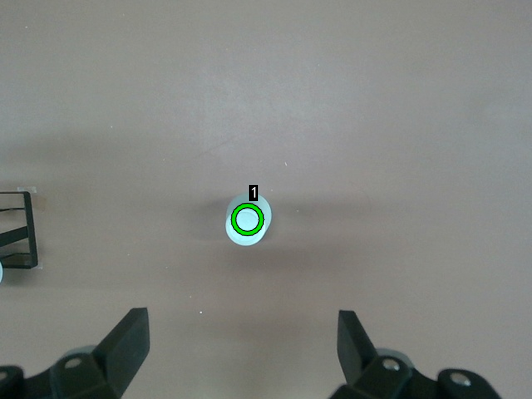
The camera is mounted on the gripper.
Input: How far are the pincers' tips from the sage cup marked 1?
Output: Approx. 0.29 metres
